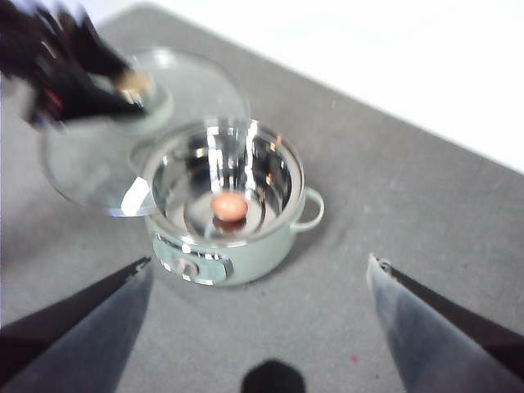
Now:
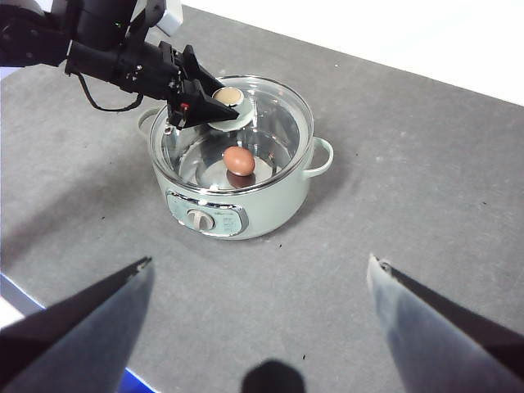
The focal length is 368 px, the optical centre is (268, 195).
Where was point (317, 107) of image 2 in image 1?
[310, 148]
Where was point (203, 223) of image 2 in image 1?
[187, 270]
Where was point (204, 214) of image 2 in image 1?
[189, 262]
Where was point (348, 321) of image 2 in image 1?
[324, 381]
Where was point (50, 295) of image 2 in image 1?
hidden
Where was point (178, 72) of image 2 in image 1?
moved
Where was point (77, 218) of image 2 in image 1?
[55, 245]
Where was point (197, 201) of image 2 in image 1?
[182, 249]
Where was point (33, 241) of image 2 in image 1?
[6, 267]
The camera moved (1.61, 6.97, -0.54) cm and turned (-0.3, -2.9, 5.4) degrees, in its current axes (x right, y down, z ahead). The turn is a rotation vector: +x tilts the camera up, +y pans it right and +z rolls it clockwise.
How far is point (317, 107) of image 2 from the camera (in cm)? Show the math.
In image 1: (310, 148)
Lens distortion: small
Without the rotation = (310, 148) rotated by (0.3, 2.9, -5.4) degrees = (324, 141)
Parallax in y = 141 − 107 = 34 px
Pixels from centre = 141 − 195 = -54 px
Depth = (focal length × move down − pixels from centre × move ahead) ÷ parallax = (368 × 6.97 − (-54) × (-0.54)) ÷ 34 = (2564.96 − 29.16) ÷ 34 = 2535.8 ÷ 34 = 74.6 cm
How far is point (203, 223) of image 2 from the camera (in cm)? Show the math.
In image 1: (187, 270)
Lens distortion: small
Without the rotation = (187, 270) rotated by (0.3, 2.9, -5.4) degrees = (214, 274)
Parallax in y = 274 − 223 = 51 px
Pixels from centre = 274 − 195 = 79 px
Depth = (focal length × move down − pixels from centre × move ahead) ÷ parallax = (368 × 6.97 − 79 × (-0.54)) ÷ 51 = (2564.96 − (-42.66)) ÷ 51 = 2607.62 ÷ 51 = 51.1 cm
